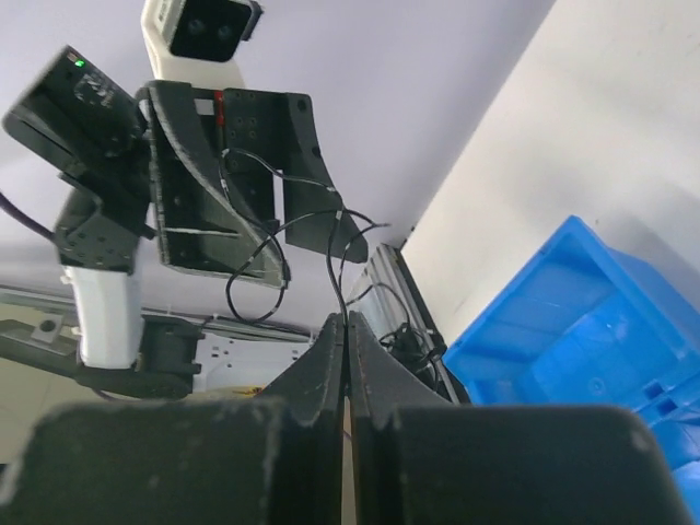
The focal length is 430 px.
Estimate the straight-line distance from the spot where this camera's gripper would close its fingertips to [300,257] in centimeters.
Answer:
73.6

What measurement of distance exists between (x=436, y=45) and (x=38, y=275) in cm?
79.9

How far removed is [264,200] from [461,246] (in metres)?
0.43

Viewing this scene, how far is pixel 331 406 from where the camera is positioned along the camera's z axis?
0.235 feet

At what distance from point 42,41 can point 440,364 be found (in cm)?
69.8

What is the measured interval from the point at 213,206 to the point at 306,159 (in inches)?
2.77

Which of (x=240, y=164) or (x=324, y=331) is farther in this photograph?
(x=240, y=164)

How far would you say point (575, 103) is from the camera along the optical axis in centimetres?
51.3

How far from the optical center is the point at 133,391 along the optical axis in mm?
503

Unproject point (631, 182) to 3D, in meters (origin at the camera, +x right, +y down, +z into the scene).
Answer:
(0.285, -0.088, 0.429)

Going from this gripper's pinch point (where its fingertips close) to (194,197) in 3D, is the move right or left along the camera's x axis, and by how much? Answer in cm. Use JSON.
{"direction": "left", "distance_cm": 8.6}

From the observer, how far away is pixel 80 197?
12.26 inches

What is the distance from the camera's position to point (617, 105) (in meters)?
0.46

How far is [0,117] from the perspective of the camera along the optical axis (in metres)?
0.59

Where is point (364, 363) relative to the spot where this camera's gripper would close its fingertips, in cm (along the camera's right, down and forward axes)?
(0.4, 0.4, -5.3)

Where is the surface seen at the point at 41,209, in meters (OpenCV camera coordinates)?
(-0.500, -0.095, 0.681)

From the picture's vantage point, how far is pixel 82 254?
345 mm

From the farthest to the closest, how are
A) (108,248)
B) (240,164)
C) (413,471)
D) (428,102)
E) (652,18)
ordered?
(428,102)
(652,18)
(108,248)
(240,164)
(413,471)

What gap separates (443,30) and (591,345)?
505 mm

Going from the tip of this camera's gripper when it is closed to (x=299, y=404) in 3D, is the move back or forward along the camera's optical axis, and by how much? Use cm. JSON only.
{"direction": "back", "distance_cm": 7.6}

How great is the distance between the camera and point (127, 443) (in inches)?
1.25

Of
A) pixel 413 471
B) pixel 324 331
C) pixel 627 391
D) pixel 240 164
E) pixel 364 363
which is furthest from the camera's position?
pixel 627 391

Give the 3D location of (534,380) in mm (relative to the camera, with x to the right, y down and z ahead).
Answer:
(207, 126, 480)

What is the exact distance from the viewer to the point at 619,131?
0.45m

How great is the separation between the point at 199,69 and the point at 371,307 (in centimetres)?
66.2

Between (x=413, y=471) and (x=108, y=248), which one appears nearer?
(x=413, y=471)
